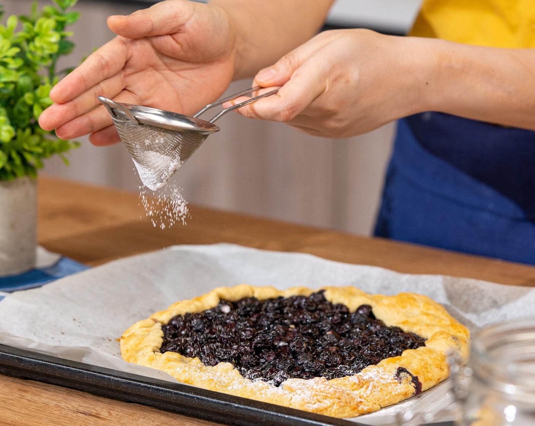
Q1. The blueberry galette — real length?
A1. Approximately 24.5 centimetres.

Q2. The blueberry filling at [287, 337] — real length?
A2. Approximately 18.6 centimetres.

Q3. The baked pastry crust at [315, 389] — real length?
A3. Approximately 23.4 centimetres.

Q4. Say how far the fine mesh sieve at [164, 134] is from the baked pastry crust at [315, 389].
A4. Approximately 19.1 centimetres.

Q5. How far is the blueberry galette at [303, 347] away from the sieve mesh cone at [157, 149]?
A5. Approximately 16.8 centimetres.

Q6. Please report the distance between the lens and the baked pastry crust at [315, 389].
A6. Approximately 57.4 centimetres.

